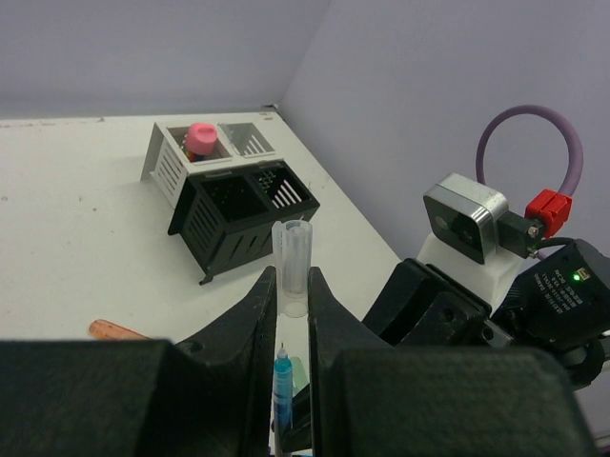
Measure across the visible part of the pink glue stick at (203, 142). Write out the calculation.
Real size ≈ 4.9 cm
Opposite edges: (183, 142), (216, 142)
Apparent size = 216 - 183 = 33 px
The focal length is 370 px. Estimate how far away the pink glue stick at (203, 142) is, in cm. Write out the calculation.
Distance from the camera = focal length × real size / apparent size = 370 × 4.9 / 33 = 54.9 cm
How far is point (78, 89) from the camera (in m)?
0.662
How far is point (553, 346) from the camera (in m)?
0.247
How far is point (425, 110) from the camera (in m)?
0.782
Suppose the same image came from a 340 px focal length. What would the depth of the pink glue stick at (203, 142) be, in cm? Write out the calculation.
Distance from the camera = focal length × real size / apparent size = 340 × 4.9 / 33 = 50.5 cm
